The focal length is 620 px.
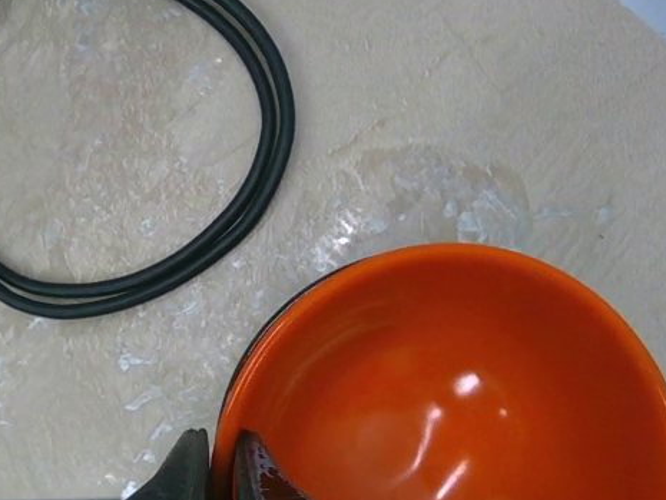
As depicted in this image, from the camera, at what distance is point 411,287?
159mm

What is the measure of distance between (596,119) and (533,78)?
26 mm

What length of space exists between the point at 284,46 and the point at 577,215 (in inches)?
4.64

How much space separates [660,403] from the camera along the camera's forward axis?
0.155 meters

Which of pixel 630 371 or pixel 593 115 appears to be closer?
pixel 630 371

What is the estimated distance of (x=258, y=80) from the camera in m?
0.220

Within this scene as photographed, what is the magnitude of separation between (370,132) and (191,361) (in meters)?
0.103

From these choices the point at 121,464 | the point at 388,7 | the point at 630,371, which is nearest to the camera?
the point at 630,371

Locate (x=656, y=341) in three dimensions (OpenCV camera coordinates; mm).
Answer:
(107, 31, 226)

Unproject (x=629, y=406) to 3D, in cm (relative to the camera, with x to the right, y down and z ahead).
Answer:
(7.1, 3.8, 16.1)

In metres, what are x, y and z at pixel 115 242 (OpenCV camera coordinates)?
(-0.079, -0.003, 0.218)

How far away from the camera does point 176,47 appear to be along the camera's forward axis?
8.88 inches

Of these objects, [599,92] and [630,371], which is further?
[599,92]

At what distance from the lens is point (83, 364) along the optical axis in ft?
0.701

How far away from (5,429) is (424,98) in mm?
194

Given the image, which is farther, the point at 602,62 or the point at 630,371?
the point at 602,62

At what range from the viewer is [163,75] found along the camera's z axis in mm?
224

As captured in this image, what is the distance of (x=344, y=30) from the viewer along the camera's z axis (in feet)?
0.754

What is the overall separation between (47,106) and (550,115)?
18.0 centimetres

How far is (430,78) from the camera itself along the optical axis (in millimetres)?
230

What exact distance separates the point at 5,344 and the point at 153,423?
0.208 feet

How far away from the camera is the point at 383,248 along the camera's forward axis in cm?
22.4

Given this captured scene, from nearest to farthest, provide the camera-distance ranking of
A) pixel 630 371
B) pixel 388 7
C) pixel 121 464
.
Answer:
pixel 630 371
pixel 121 464
pixel 388 7
